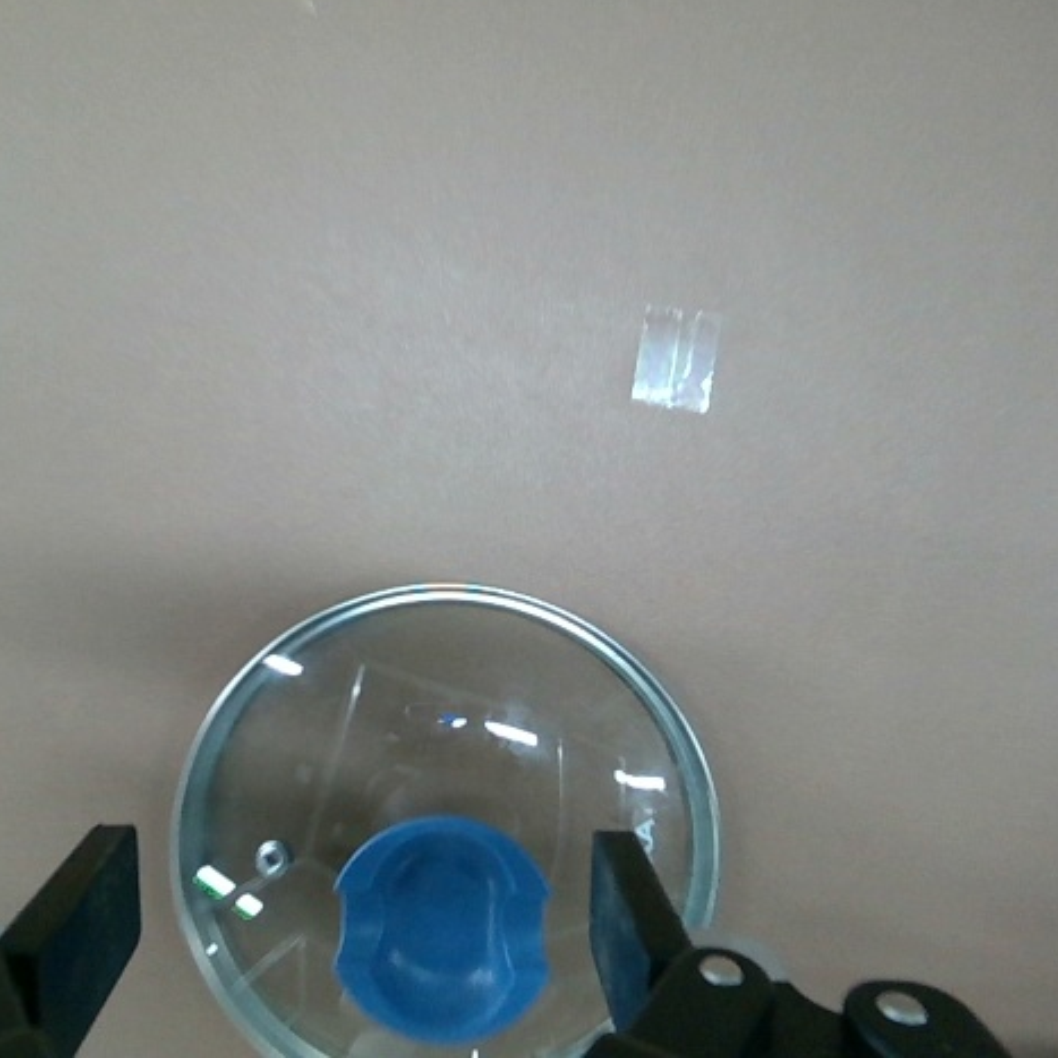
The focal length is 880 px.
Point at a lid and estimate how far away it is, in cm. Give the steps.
Pixel: (402, 780)
Opposite edges: (175, 821), (717, 821)
Apparent size = 717 - 175 = 542 px
Physical size ≈ 17.1 cm
Distance from the camera = focal length * physical size / apparent size = 880 * 17.1 / 542 = 27.8 cm
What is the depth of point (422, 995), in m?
0.227
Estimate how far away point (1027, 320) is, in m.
0.267
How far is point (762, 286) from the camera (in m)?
0.269
